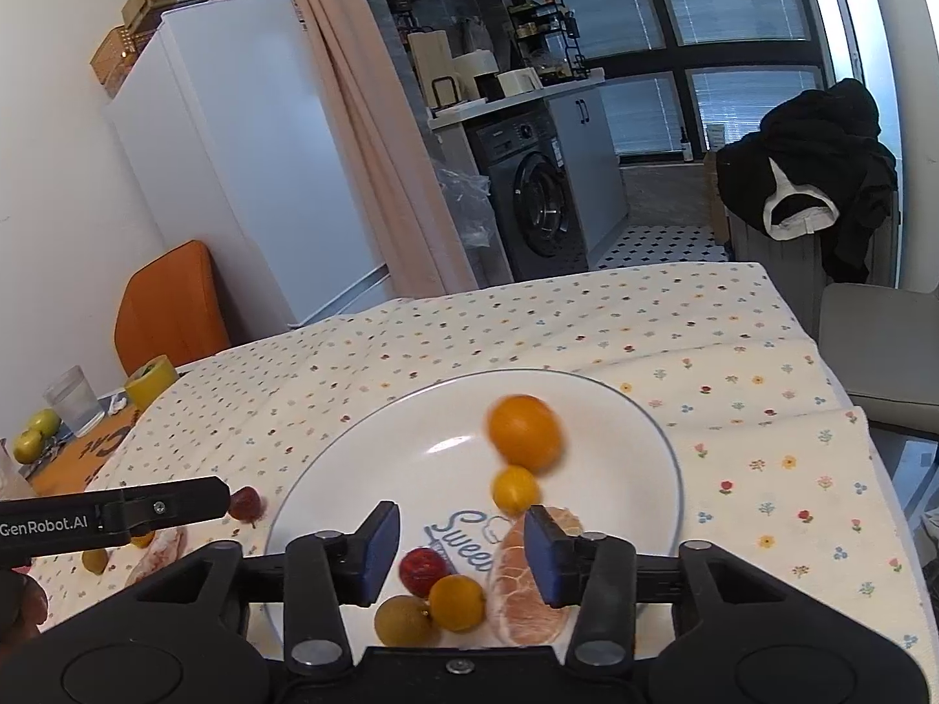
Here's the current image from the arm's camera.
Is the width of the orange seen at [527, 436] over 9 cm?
No.
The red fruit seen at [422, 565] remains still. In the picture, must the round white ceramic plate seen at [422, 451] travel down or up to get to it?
Down.
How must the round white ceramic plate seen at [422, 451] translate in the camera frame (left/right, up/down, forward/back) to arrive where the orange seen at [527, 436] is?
Right: 5.8 cm, up: 1.2 cm, back: 4.5 cm.
